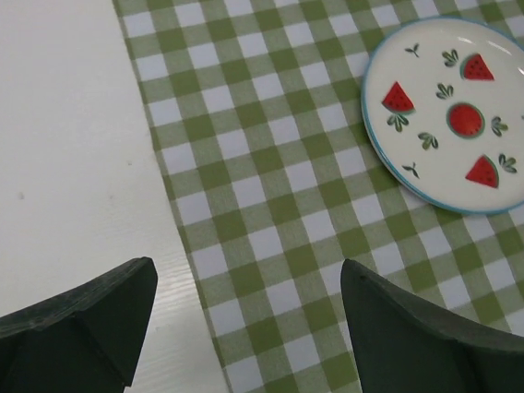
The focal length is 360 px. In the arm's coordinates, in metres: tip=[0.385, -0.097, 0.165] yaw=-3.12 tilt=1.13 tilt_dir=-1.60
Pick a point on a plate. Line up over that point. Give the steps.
Plate: at (455, 97)
Going straight down, the gripper lands at: (232, 288)
Error right in the picture ≈ 0.217 m
Error up in the picture ≈ 0.192 m
Picture right, in the arm's axes = (cos(yaw), sin(yaw)) = (cos(-3.12), sin(-3.12)) = (-1.000, -0.022)
Picture up, in the arm's axes = (-sin(yaw), cos(yaw)) = (0.022, -1.000)
Move = error right × picture right + error up × picture up = 0.217 × (-1.000, -0.022) + 0.192 × (0.022, -1.000) = (-0.213, -0.197) m
New position = tip + move = (0.385, -0.097) + (-0.213, -0.197) = (0.172, -0.294) m
Distance to move = √((-0.213)² + (-0.197)²) = 0.290 m
Lined up before the move (within 0.02 m)? 0.290 ≥ 0.02, so no
